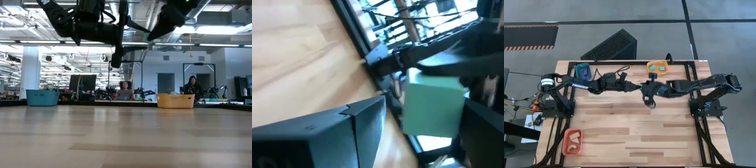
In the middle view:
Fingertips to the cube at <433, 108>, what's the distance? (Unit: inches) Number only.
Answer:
0.7
